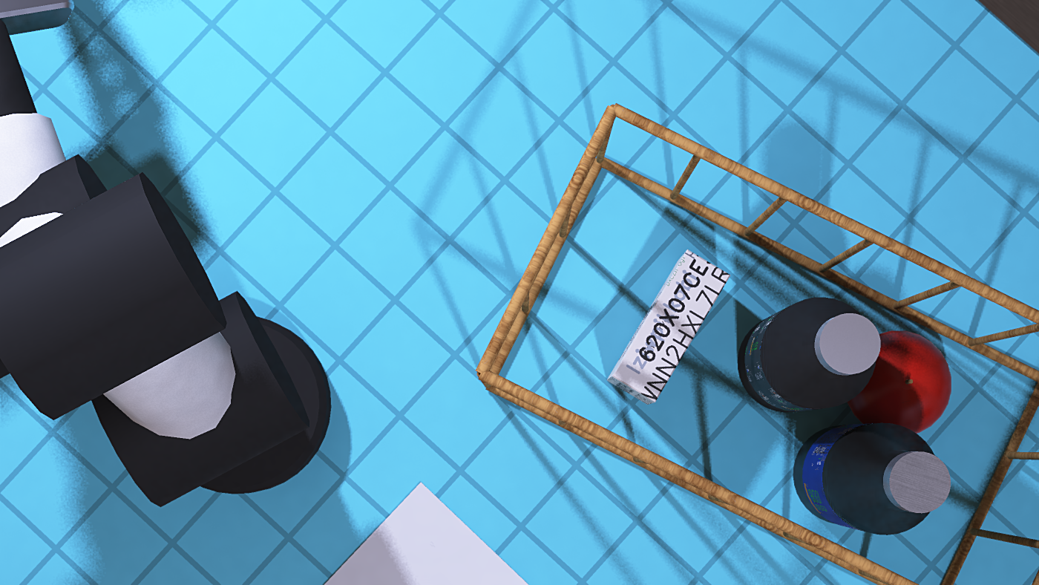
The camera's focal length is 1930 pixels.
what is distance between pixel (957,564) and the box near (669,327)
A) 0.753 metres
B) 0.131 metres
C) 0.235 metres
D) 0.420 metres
C
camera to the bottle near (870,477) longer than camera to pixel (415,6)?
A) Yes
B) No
B
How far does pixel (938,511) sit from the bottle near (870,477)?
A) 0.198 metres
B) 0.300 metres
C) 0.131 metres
A
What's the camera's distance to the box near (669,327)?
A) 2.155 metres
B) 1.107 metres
B
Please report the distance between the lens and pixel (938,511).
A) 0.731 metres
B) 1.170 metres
B
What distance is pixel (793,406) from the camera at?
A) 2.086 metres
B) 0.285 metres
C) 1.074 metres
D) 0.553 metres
C
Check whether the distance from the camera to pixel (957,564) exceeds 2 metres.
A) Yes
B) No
B
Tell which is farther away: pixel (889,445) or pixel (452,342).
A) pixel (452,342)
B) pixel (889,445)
A
